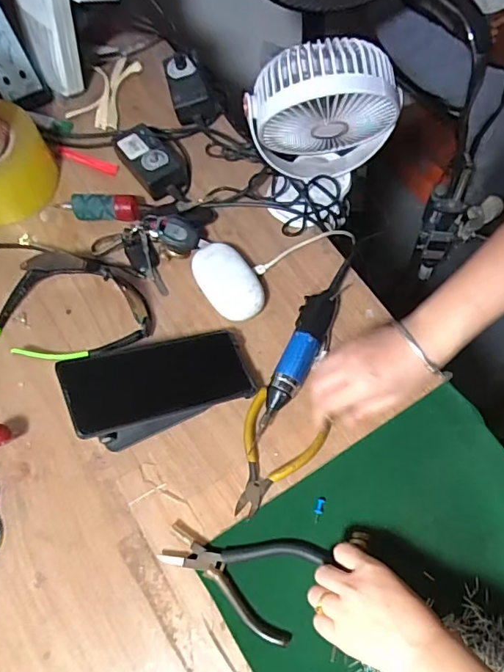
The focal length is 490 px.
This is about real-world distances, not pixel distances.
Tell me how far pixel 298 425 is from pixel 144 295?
22.9cm

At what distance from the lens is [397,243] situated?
164.8 centimetres

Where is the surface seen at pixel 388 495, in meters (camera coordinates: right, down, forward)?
(0.134, 0.157, 0.452)

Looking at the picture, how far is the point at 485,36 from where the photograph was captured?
1309 millimetres

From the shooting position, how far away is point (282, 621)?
0.413 m

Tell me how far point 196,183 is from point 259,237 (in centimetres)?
11.8

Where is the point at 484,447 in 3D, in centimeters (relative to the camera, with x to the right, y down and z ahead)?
(23.7, 11.4, 46.4)

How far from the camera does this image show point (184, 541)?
44.6 centimetres

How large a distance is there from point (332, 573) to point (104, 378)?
26.5 centimetres

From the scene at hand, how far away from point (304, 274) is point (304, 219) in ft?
0.228

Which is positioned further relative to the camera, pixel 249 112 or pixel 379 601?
pixel 249 112

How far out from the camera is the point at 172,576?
441 mm

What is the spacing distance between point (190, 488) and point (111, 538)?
8.4 cm

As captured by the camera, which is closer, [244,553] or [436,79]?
[244,553]

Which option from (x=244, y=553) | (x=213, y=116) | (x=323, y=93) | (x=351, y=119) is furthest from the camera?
(x=213, y=116)

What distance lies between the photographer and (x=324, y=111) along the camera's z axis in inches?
20.19

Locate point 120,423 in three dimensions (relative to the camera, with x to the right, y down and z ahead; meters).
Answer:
(-0.112, 0.081, 0.448)

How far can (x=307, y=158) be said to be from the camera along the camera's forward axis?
639mm

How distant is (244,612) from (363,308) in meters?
0.335

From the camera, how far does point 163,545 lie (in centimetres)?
45.5

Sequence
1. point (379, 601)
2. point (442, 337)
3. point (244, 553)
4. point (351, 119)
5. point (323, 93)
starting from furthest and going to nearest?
point (351, 119) > point (323, 93) > point (244, 553) > point (442, 337) > point (379, 601)

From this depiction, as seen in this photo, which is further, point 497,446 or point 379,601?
point 497,446

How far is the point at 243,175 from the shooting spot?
654 millimetres
